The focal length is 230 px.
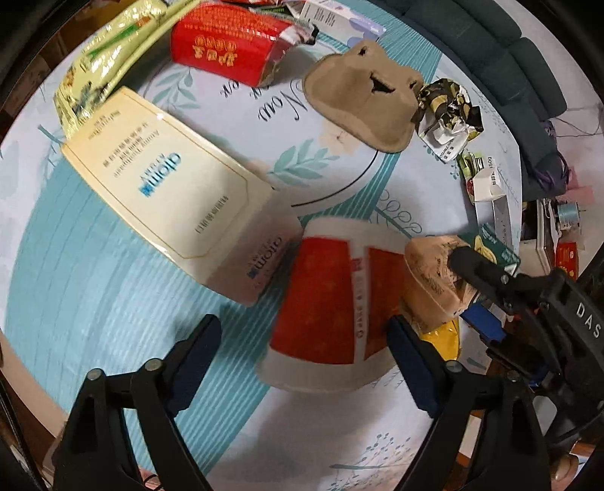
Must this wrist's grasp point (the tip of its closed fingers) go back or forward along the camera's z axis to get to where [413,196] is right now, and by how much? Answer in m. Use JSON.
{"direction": "forward", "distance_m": 0.035}

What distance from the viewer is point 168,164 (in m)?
0.081

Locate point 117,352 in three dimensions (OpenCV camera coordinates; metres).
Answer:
(-0.115, 0.060, 0.102)

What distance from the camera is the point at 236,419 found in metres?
0.119

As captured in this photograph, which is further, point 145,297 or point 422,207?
point 422,207

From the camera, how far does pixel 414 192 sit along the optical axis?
0.166 meters

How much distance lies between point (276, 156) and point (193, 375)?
0.423ft

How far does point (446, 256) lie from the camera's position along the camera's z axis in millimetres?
125

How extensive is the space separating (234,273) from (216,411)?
9.6cm

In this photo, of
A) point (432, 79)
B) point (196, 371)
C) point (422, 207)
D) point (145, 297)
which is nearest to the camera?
point (196, 371)

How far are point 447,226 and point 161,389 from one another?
22.2 centimetres

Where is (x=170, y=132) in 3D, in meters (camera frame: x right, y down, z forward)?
(-0.059, -0.056, 0.082)

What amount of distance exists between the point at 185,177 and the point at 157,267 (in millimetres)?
60

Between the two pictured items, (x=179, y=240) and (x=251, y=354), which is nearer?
(x=179, y=240)

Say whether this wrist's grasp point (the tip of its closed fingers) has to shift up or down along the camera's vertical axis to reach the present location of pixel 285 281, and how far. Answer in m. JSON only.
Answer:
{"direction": "up", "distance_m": 0.020}

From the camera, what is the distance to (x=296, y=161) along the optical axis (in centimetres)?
14.1

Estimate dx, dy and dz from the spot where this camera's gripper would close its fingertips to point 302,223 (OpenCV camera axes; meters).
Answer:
(0.001, -0.054, 0.009)

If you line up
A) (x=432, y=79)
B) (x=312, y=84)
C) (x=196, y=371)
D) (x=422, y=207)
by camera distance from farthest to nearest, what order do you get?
(x=432, y=79)
(x=422, y=207)
(x=312, y=84)
(x=196, y=371)

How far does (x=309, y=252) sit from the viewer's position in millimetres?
99

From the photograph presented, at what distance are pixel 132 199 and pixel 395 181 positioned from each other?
169 mm

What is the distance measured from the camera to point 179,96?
0.398 feet

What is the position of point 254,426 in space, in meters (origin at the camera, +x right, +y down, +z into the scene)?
(-0.031, 0.112, 0.121)

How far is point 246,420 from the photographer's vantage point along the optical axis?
0.395 feet

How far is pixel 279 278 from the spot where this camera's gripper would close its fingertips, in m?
0.025

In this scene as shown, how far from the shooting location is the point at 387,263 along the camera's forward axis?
3.78 inches

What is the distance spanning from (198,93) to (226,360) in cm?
18.0

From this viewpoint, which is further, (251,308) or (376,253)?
(251,308)
